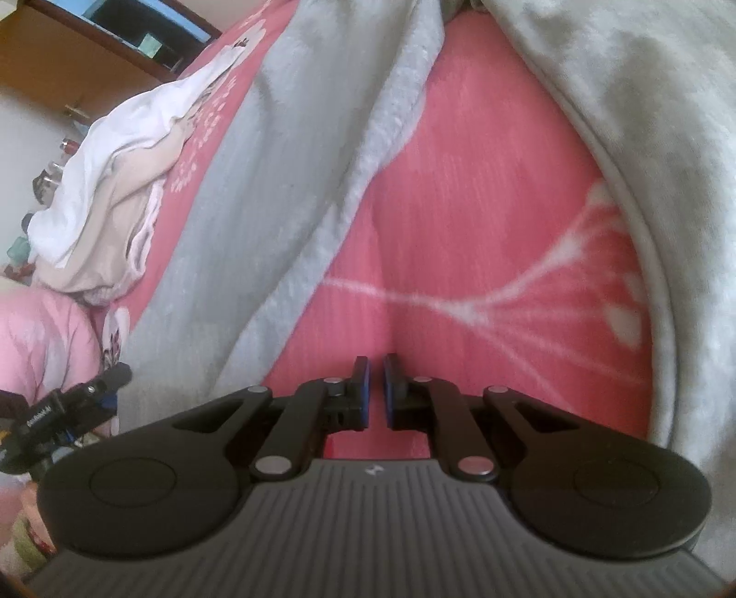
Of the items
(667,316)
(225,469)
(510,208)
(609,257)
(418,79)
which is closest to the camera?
(225,469)

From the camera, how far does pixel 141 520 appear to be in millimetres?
36

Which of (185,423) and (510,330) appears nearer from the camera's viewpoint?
(185,423)

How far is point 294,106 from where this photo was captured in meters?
0.280

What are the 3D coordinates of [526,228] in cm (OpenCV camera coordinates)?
(6.8, -2.8, 14.1)

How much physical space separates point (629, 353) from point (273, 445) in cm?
12.2

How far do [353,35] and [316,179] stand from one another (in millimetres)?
173

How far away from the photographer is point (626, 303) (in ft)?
0.351

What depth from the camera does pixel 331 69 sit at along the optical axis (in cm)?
26.7

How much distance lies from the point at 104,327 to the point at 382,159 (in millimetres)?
543

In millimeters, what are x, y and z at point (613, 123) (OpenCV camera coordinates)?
(109, -76, 115)

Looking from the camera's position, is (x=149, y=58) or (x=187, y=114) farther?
(x=149, y=58)

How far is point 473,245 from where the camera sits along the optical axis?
15.5 cm

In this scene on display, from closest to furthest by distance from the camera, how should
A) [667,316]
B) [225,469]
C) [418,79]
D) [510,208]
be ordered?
[225,469]
[667,316]
[510,208]
[418,79]

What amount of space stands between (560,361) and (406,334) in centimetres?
7.3

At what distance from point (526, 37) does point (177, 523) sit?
24.4 cm

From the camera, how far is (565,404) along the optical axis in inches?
4.45

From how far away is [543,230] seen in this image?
13.7 centimetres

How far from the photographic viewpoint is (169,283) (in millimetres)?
290

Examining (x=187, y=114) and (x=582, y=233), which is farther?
(x=187, y=114)

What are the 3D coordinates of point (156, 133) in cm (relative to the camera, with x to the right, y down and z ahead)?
(-34.8, -25.0, 42.8)

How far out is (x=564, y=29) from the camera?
133 mm

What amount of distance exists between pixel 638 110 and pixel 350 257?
0.172m
